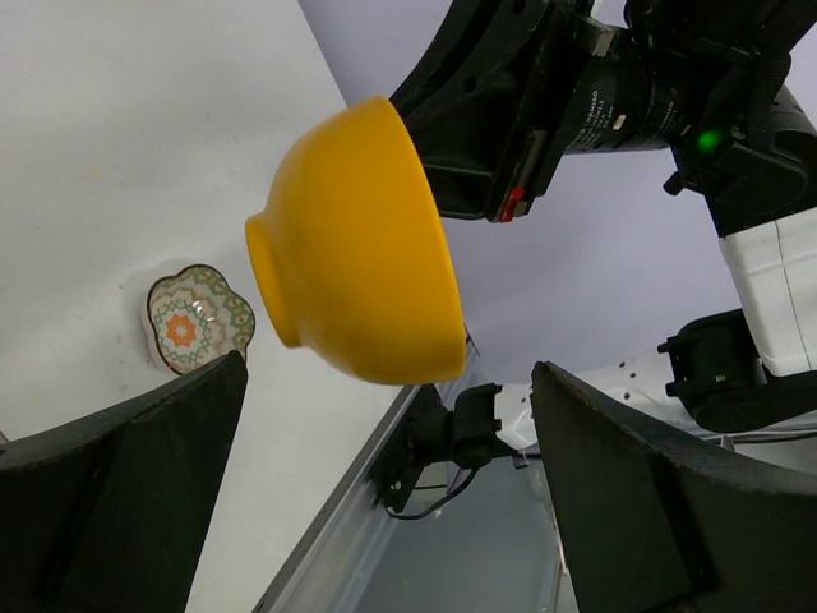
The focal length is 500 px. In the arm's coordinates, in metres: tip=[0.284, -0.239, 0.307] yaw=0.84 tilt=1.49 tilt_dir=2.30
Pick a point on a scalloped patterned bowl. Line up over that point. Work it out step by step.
Scalloped patterned bowl: pixel (197, 319)
Going straight down, the gripper lands: left of the picture
Offset right in the picture ~ 0.092 m
Offset up in the picture ~ 0.152 m
Picture right, in the arm's axes = (cos(yaw), sin(yaw)) = (cos(0.84), sin(0.84)) = (0.667, 0.745)
Picture up, in the arm's axes = (-sin(yaw), cos(yaw)) = (-0.745, 0.667)
Move = offset right * picture right + offset up * picture up = 0.092 * (0.667, 0.745) + 0.152 * (-0.745, 0.667) = (-0.052, 0.170) m
Goal = tip + move = (0.284, -0.239) + (-0.052, 0.170) = (0.232, -0.069) m
Distance to move = sqrt((-0.052)**2 + 0.170**2) = 0.178 m
Lined up already (within 0.02 m)? 0.178 >= 0.02, so no
